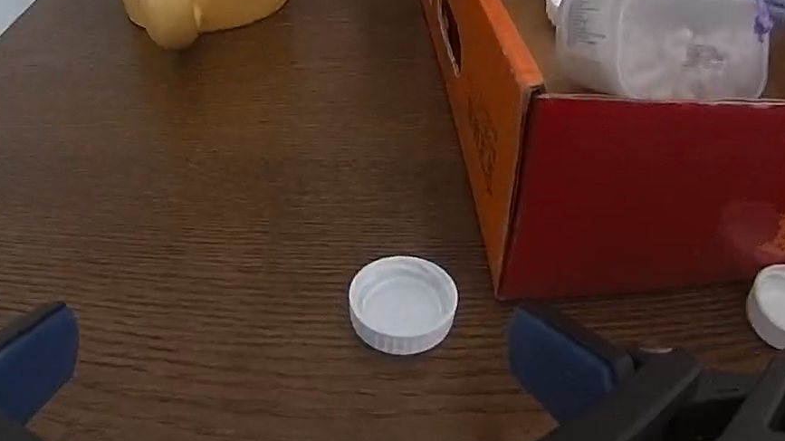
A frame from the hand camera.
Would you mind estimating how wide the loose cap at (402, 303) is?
Somewhere near 3.0 centimetres.
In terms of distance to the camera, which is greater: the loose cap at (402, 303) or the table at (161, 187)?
The more distant is the table.
